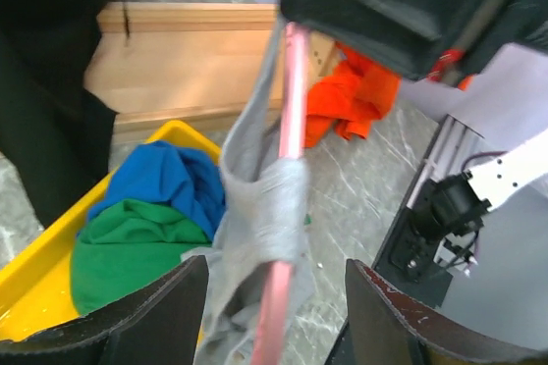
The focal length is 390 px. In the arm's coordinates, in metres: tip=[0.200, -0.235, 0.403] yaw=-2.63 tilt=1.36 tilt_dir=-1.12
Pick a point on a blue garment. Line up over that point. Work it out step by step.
Blue garment: pixel (162, 173)
Where the gripper would land: (273, 269)
Offset right in the image ≈ -0.080 m
Offset up in the image ≈ 0.208 m
Image right, in the arm's axes = (cos(yaw), sin(yaw)) = (cos(-2.63), sin(-2.63)) = (-0.872, -0.490)
Image up, in the arm's axes = (-sin(yaw), cos(yaw)) = (0.490, -0.872)
Move = offset right × image right + offset up × image up = -0.080 × (-0.872, -0.490) + 0.208 × (0.490, -0.872) = (0.172, -0.142) m
Target = tip + move = (0.200, -0.235) + (0.172, -0.142) = (0.372, -0.377) m
Length of the move = √(0.172² + (-0.142)²) = 0.223 m
Lined up already (within 0.02 m)? 0.223 ≥ 0.02, so no
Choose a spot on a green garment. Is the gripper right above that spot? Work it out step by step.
Green garment: pixel (137, 239)
Where the gripper would land: (273, 269)
Offset right in the image ≈ -0.096 m
Offset up in the image ≈ 0.129 m
Image right, in the arm's axes = (cos(yaw), sin(yaw)) = (cos(-2.63), sin(-2.63)) = (-0.872, -0.490)
Image up, in the arm's axes = (-sin(yaw), cos(yaw)) = (0.490, -0.872)
Move = offset right × image right + offset up × image up = -0.096 × (-0.872, -0.490) + 0.129 × (0.490, -0.872) = (0.147, -0.065) m
Target = tip + move = (0.200, -0.235) + (0.147, -0.065) = (0.347, -0.300) m
Length of the move = √(0.147² + (-0.065)²) = 0.161 m
Lined up (within 0.02 m)? 0.161 ≥ 0.02, so no
